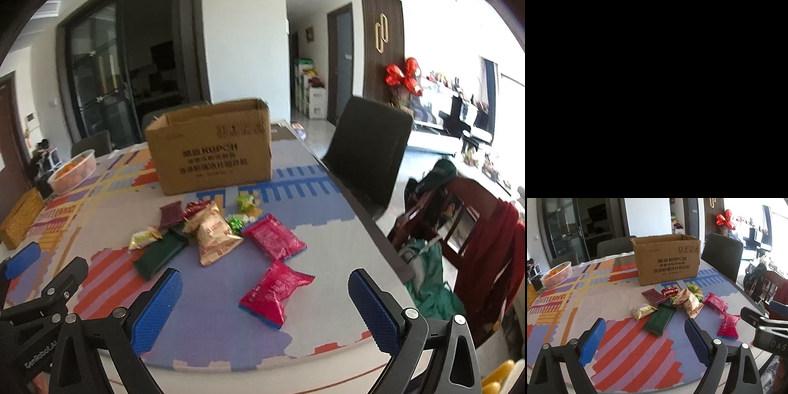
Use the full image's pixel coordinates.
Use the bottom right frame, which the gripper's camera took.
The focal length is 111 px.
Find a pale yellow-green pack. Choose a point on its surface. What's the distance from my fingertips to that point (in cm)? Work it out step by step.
Where the fingertips would meet: at (644, 318), depth ≈ 13.1 cm
Pale yellow-green pack: at (642, 311), depth ≈ 27.1 cm
Ahead = object depth - fingertip depth = 27.1 - 13.1 = 14.0 cm
Right of the fingertips ≈ -0.5 cm
Down from the fingertips ≈ 2.1 cm
Distance = sqrt(ahead^2 + right^2 + down^2) = sqrt(14.0^2 + (-0.5)^2 + 2.1^2) = 14.2 cm
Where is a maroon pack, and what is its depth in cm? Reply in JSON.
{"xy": [653, 296], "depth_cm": 33.2}
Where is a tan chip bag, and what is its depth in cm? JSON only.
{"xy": [690, 303], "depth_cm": 25.6}
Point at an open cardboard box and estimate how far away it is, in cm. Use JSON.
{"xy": [666, 258], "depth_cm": 34.8}
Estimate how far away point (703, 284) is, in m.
0.367
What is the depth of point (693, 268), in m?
0.383
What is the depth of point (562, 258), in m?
0.792
